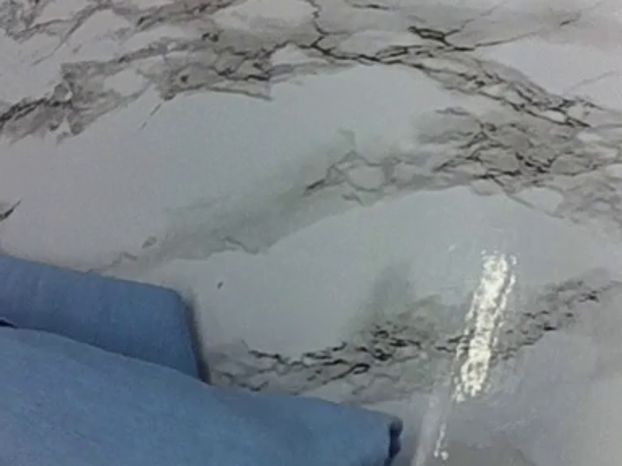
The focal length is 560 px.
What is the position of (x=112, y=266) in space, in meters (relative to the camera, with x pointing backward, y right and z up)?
(-0.192, -0.071, -0.012)

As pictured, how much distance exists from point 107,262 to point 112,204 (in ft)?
0.08

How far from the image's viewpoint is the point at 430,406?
0.14m

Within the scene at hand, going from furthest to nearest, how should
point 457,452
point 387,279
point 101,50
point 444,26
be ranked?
point 101,50, point 444,26, point 387,279, point 457,452

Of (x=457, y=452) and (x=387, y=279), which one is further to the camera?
(x=387, y=279)

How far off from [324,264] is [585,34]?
119 mm

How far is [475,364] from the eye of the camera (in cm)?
14.5

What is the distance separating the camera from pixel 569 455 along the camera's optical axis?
129 millimetres

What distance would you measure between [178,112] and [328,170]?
6.8cm

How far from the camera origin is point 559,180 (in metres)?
0.15

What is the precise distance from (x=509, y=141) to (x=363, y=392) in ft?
0.29

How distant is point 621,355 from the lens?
13.3 centimetres

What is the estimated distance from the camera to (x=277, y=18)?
20.9 cm

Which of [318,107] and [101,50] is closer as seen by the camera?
[318,107]

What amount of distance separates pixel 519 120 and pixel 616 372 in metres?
0.08

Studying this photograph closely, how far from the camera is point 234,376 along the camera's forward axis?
165mm

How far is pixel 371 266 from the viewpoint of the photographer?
0.16 metres

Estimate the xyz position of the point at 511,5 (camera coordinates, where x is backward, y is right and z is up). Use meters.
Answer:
(-0.181, 0.071, 0.082)

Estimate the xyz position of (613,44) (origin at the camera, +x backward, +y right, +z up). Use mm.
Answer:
(-164, 103, 65)

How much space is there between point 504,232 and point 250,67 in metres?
0.11

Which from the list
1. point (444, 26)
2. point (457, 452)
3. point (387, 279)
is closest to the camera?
point (457, 452)

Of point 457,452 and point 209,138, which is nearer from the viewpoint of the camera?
point 457,452

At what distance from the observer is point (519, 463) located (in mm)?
132
